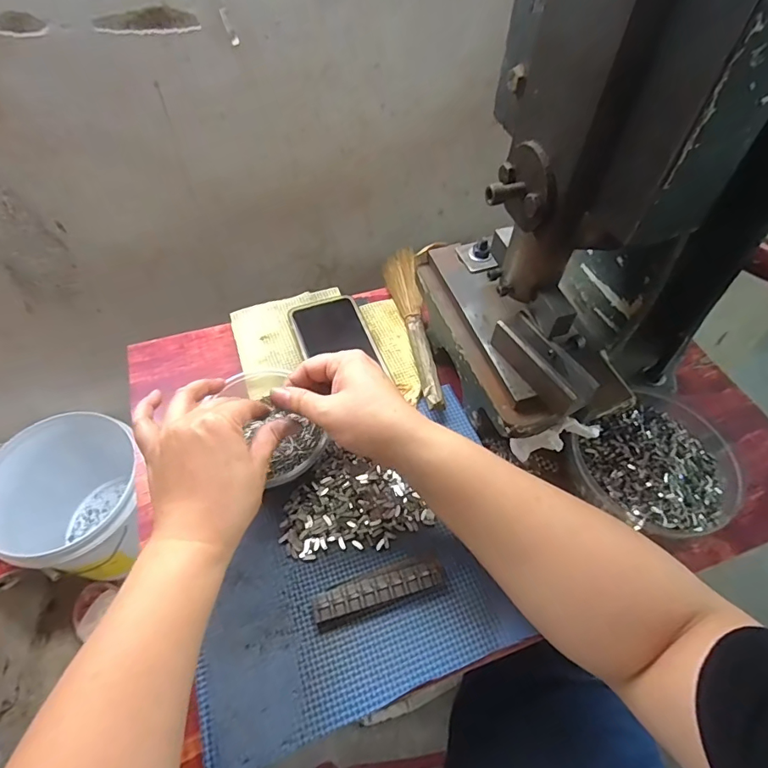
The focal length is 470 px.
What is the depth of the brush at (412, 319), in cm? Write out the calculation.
Edge pixels: (398, 251), (430, 409)
Actual size parallel to the image plane ≈ 17.6 cm
Apparent size = √((430 − 398)² + (409 − 251)²) = 161 px
Depth = focal length × actual size / apparent size = 470 × 17.6 / 161 = 51.4 cm
